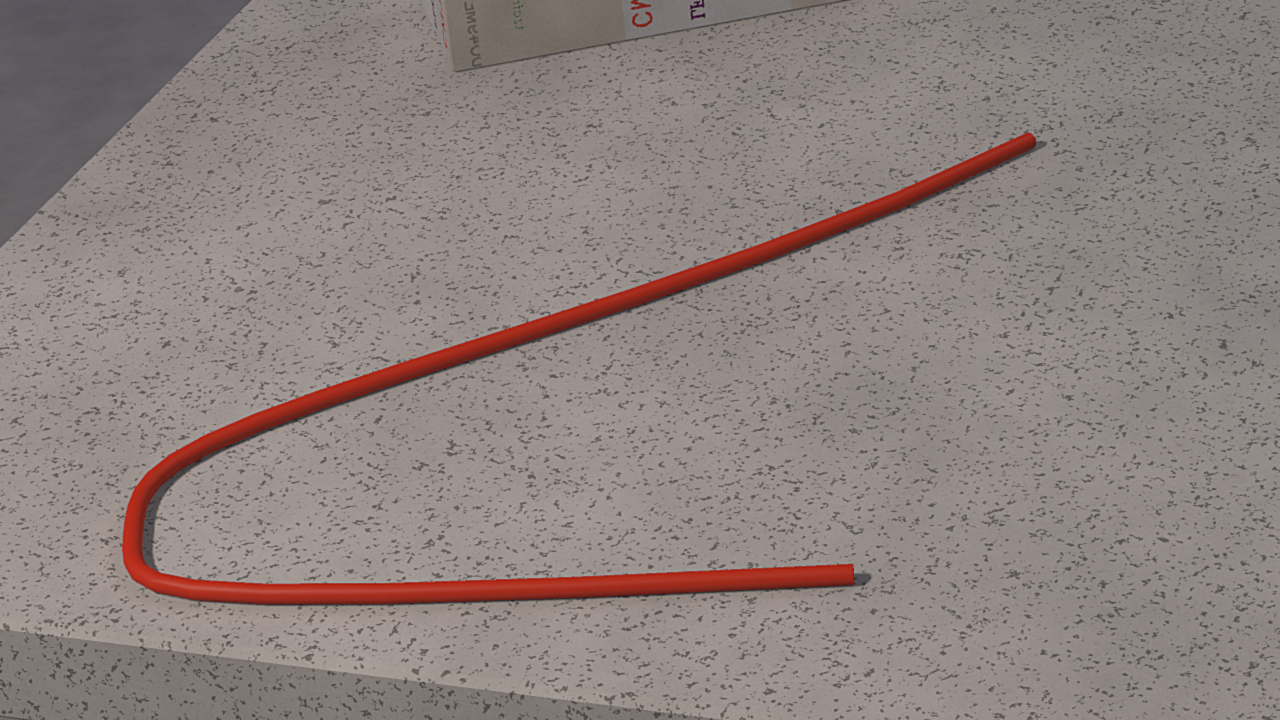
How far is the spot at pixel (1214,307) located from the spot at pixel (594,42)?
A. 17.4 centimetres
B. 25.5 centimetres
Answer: B. 25.5 centimetres
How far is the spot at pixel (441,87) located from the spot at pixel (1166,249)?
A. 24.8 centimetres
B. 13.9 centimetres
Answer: A. 24.8 centimetres
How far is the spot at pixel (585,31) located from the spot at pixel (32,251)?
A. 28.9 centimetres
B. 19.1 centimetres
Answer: B. 19.1 centimetres
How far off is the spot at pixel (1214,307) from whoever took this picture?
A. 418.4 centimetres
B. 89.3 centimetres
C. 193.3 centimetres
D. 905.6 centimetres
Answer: B. 89.3 centimetres
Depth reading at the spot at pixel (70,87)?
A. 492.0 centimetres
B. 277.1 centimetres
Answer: B. 277.1 centimetres
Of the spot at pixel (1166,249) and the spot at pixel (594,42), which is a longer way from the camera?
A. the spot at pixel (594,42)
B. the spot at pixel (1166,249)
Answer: A. the spot at pixel (594,42)
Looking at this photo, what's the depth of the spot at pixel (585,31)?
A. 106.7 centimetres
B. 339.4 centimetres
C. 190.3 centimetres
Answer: A. 106.7 centimetres
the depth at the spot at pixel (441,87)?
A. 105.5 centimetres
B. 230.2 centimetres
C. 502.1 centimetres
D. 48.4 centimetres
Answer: A. 105.5 centimetres
